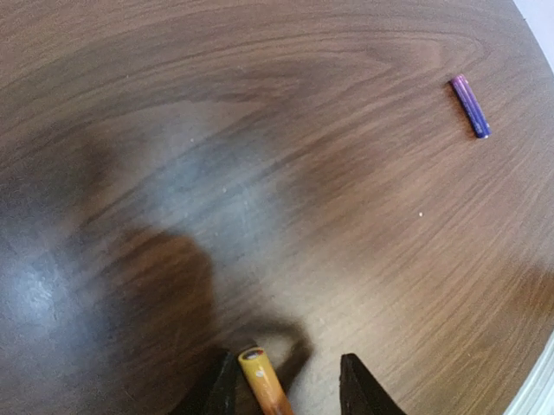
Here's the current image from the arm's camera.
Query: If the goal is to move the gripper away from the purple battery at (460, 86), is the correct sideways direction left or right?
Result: Left.
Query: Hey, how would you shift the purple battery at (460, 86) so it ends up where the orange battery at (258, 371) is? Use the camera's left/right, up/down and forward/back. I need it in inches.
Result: Left: 4.8 inches, down: 5.4 inches and back: 2.3 inches.
